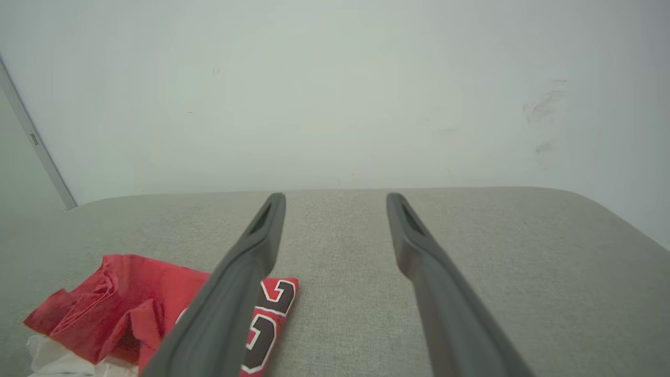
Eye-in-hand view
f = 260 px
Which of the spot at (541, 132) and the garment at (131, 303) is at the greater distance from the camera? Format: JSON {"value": "spot at (541, 132)"}
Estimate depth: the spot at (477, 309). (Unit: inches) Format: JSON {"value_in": 2.4}
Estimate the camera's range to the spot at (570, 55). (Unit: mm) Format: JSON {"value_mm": 479}
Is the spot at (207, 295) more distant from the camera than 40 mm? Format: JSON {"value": true}
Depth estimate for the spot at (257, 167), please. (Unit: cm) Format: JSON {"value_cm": 70.5}
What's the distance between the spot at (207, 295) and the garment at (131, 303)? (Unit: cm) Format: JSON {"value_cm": 22.8}
